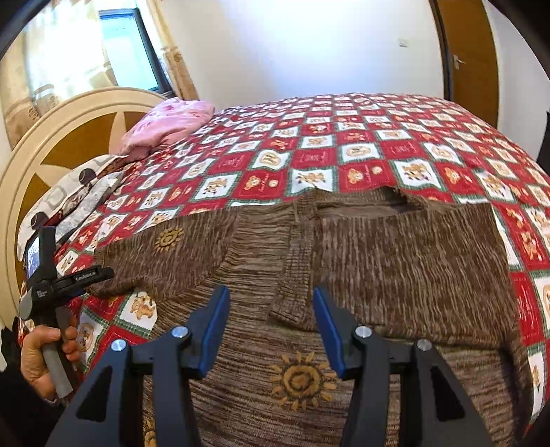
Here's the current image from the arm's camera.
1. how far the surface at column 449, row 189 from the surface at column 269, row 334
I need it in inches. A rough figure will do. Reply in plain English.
Close to 13 inches.
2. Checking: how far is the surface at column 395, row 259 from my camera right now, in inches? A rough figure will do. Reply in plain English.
That's 7 inches.
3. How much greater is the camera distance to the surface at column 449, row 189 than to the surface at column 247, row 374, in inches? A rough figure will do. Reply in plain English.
The surface at column 449, row 189 is farther by 4 inches.
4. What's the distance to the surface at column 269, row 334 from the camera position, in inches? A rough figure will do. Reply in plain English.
That's 7 inches.
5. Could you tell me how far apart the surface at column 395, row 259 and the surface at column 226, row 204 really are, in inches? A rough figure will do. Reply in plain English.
That's roughly 11 inches.
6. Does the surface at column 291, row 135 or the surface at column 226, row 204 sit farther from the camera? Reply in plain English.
I'd go with the surface at column 291, row 135.
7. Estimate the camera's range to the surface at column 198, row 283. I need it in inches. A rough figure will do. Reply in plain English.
Roughly 9 inches.
